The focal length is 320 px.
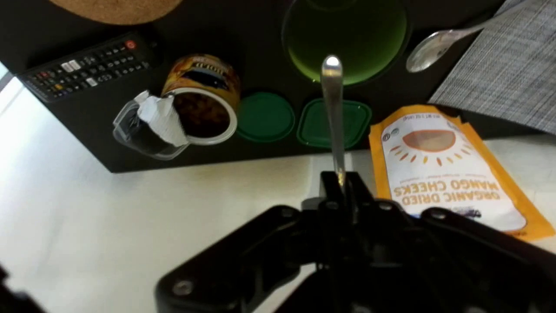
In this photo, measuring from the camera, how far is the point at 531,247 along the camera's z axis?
0.103 m

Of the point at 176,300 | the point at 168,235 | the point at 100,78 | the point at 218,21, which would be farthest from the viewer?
the point at 168,235

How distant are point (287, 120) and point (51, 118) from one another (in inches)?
17.68

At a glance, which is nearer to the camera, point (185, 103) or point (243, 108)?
point (185, 103)

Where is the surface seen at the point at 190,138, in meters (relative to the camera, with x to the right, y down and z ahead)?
(-0.108, -0.023, 0.385)

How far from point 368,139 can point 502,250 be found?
0.375 meters

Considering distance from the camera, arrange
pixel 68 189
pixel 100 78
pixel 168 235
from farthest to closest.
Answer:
1. pixel 68 189
2. pixel 168 235
3. pixel 100 78

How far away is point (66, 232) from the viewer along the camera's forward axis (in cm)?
51.0

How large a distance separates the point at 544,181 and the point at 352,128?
0.280 meters

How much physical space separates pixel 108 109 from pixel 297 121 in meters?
0.256

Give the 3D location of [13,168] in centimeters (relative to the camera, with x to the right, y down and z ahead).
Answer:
(-46.2, 1.9, 55.3)

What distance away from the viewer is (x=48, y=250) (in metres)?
0.503

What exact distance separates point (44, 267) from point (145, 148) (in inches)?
10.95

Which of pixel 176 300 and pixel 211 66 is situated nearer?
pixel 176 300

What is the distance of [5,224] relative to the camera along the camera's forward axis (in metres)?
0.523

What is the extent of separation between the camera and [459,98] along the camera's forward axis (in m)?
0.399

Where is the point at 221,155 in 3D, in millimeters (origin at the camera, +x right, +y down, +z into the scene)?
(-93, -4, 504)

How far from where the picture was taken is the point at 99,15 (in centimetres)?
31.5

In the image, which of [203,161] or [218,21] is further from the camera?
[203,161]

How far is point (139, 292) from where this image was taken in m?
0.465

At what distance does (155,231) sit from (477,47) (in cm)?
49.2

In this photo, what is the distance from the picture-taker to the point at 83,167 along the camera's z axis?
21.53 inches

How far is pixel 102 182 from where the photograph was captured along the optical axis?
1.755 feet
